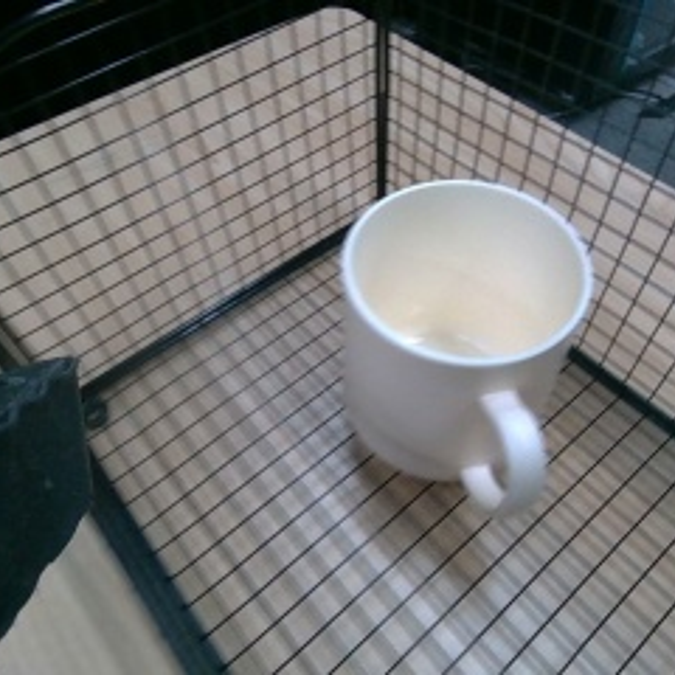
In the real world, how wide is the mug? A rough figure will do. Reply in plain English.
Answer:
7 centimetres or so.
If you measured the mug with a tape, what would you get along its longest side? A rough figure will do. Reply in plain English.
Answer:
Approximately 11 centimetres.
